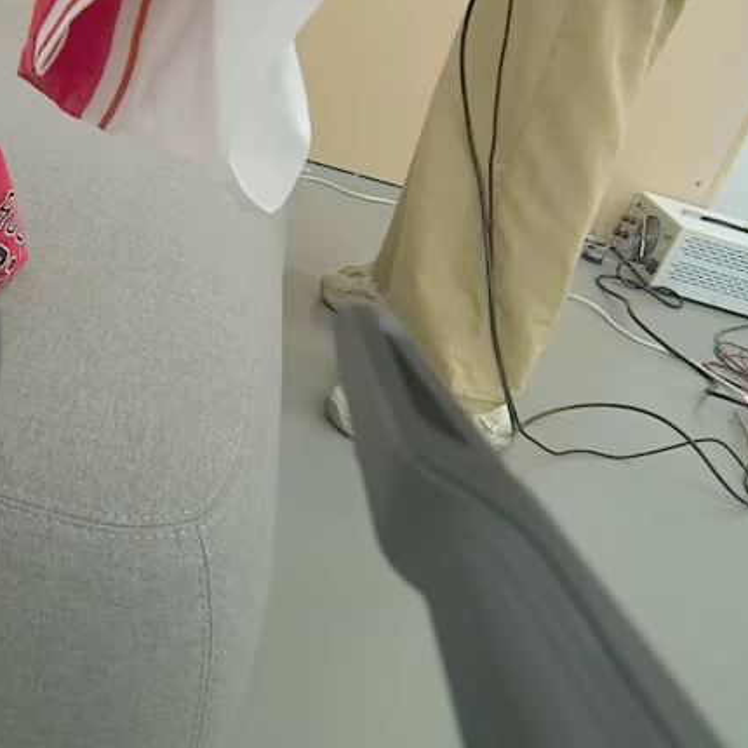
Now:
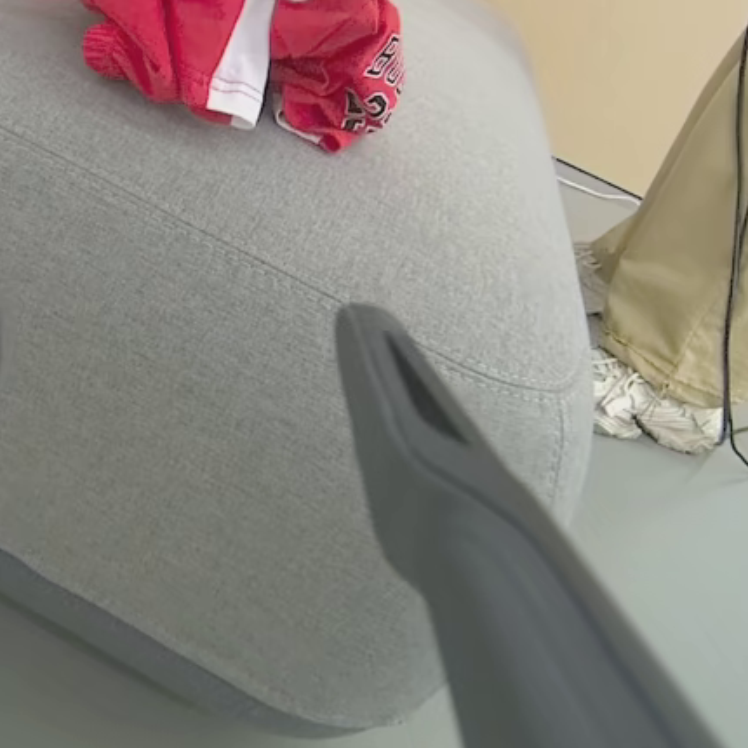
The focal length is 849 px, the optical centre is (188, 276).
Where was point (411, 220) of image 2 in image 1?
[40, 373]
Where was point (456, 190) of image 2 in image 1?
[103, 321]
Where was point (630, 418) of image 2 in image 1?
hidden
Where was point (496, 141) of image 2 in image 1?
[175, 243]
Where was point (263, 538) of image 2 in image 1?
out of view
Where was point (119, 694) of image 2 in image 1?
out of view
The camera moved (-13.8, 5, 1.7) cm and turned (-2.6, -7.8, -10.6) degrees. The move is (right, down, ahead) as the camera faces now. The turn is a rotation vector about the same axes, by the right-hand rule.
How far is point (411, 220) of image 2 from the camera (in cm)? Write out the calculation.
Same point in image 1: (40, 373)
Lens distortion: small
Without the rotation = (40, 373) rotated by (2.6, 7.8, 10.6) degrees = (145, 315)
Shift in x = 145 - 411 = -266 px
Pixels from centre = 145 - 188 = -43 px
Depth = (focal length * move right - pixels from centre * move ahead) / shift = (849 * (-13.8) - (-43) * 1.7) / (-266) = (-11716.2 - (-73.1)) / (-266) = -11643.1 / (-266) = 43.8 cm
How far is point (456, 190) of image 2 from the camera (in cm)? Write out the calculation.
Same point in image 1: (103, 321)
Lens distortion: small
Without the rotation = (103, 321) rotated by (2.6, 7.8, 10.6) degrees = (215, 277)
Shift in x = 215 - 456 = -241 px
Pixels from centre = 215 - 188 = 27 px
Depth = (focal length * move right - pixels from centre * move ahead) / shift = (849 * (-13.8) - 27 * 1.7) / (-241) = (-11716.2 - 45.9) / (-241) = -11762.1 / (-241) = 48.8 cm
